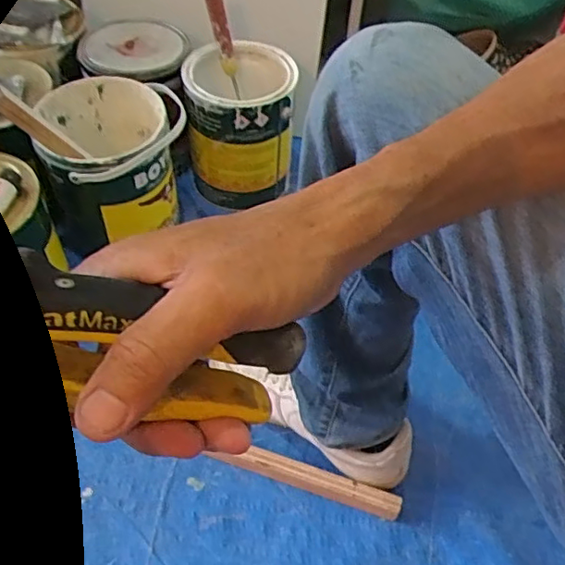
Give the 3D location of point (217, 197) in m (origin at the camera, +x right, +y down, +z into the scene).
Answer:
(-0.105, -0.138, 0.961)

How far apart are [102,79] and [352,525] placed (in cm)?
68.0

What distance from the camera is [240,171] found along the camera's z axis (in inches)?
35.81

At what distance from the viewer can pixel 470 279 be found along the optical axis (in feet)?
1.19

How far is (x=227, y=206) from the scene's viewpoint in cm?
96.8

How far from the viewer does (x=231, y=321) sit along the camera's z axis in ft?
0.62

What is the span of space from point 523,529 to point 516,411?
37.7cm

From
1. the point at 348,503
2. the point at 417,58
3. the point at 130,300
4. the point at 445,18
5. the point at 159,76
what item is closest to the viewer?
the point at 130,300

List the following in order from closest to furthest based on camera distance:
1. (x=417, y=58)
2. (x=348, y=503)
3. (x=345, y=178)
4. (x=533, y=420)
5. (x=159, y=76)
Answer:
(x=345, y=178), (x=417, y=58), (x=533, y=420), (x=348, y=503), (x=159, y=76)

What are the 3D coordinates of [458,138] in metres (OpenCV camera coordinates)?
(0.077, -0.063, 0.258)

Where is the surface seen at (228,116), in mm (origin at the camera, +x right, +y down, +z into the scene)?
(-75, -232, 832)

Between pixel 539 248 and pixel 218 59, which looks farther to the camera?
pixel 218 59

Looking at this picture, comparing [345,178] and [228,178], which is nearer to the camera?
[345,178]

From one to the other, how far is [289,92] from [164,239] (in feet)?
2.26

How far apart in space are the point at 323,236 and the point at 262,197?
0.77 meters

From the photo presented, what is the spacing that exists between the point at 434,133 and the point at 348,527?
54.5cm

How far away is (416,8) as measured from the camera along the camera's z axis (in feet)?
3.56

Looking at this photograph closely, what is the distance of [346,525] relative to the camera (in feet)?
2.23

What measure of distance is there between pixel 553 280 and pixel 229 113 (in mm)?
579

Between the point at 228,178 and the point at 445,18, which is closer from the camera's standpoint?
the point at 228,178

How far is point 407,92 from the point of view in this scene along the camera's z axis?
34.3cm

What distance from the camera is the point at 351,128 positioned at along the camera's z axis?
1.214ft

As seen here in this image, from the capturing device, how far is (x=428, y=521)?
0.68 meters
